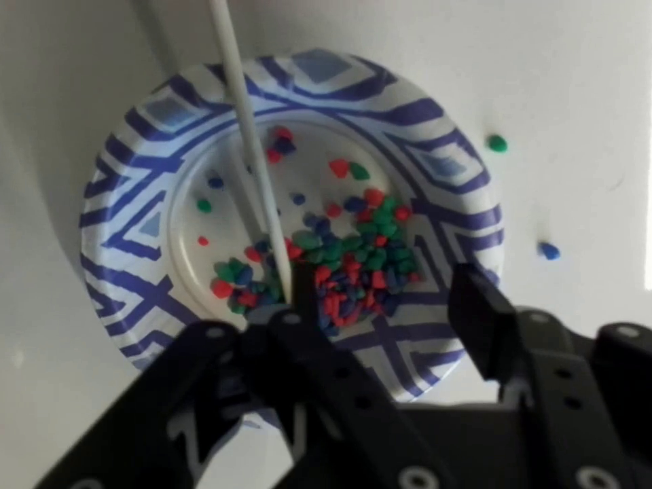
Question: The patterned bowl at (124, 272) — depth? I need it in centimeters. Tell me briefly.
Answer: The patterned bowl at (124, 272) is at a depth of 18.1 cm.

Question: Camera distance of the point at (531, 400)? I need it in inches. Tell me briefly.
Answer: The camera sees the point at (531, 400) at a depth of 3.7 in.

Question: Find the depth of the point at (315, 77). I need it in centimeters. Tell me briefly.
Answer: Measured from the camera, the point at (315, 77) is 14.7 cm away.

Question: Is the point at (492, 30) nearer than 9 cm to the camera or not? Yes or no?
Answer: No.

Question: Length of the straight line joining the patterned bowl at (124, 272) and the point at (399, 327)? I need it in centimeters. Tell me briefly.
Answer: distance from the patterned bowl at (124, 272) to the point at (399, 327) is roughly 11.2 cm

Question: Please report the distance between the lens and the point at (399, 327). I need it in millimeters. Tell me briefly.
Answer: The point at (399, 327) is at a depth of 211 mm.

